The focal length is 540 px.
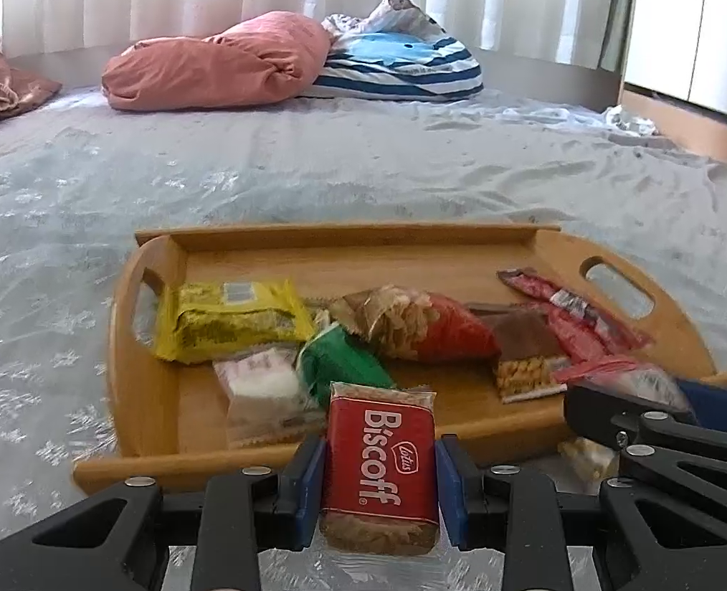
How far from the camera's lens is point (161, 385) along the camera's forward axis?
24.8 cm

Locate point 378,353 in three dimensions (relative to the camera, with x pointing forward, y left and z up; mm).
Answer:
(273, -8, -30)

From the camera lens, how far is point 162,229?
42.0 centimetres

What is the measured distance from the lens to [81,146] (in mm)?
717

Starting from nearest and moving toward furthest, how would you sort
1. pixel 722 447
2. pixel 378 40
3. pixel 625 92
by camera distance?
pixel 722 447
pixel 378 40
pixel 625 92

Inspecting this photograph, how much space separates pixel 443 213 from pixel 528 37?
147.4 centimetres

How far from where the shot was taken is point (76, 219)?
0.420 m

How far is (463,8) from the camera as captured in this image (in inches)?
61.21

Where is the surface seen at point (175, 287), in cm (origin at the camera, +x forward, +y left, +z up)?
(34.2, 12.6, 0.6)

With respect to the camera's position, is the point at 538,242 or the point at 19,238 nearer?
the point at 19,238

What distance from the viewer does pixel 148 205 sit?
19.46 inches

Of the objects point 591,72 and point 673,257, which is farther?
point 591,72

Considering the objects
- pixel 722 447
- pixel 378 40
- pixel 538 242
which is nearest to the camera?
pixel 722 447

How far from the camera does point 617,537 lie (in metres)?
0.074

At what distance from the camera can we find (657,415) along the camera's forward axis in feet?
0.433

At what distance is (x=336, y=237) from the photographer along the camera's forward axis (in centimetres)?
43.0

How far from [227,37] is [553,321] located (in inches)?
41.74

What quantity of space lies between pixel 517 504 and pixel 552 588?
2.7 centimetres

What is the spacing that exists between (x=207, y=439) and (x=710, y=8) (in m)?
1.553

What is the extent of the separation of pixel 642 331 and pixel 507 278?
4.71 inches

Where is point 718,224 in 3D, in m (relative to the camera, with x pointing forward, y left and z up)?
(0.648, -0.512, 0.109)

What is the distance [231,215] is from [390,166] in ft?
1.040

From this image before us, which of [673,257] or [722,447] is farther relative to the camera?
[673,257]
